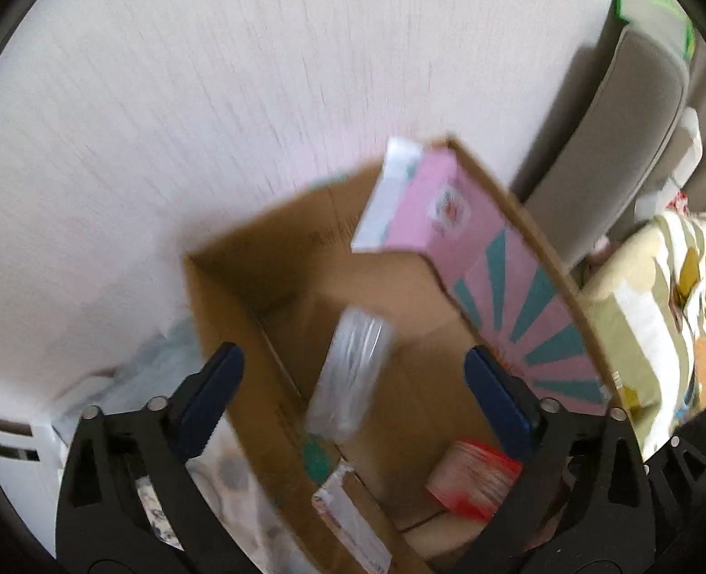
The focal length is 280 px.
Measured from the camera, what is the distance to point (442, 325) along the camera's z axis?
247 mm

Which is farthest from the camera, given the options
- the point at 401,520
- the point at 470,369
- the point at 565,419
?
the point at 401,520

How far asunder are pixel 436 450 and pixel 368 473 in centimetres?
6.2

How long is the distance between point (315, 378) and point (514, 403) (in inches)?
7.46

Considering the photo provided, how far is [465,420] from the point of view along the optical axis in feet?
0.690

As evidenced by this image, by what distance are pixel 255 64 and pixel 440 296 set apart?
0.784 feet

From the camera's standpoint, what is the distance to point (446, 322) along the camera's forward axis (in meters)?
0.248

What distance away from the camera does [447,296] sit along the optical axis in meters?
0.258

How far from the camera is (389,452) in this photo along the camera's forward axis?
20.6cm

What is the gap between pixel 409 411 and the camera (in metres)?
0.219

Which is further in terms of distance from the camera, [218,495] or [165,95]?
[218,495]

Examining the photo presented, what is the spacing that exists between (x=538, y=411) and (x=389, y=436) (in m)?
0.174

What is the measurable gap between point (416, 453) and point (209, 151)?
0.263 meters

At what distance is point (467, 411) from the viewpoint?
214 millimetres

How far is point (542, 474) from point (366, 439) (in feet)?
0.638

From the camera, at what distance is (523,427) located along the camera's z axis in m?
0.063

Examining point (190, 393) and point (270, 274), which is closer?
point (190, 393)

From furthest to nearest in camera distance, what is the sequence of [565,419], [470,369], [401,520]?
[401,520]
[470,369]
[565,419]

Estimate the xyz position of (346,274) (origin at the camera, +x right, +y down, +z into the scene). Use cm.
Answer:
(-0.7, -1.2, 26.7)

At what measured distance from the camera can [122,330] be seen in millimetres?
175

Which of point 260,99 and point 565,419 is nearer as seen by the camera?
point 565,419

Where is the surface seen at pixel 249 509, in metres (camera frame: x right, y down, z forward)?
(-0.095, 0.202, 0.178)

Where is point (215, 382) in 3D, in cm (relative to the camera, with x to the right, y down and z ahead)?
(-5.1, 3.5, 8.9)
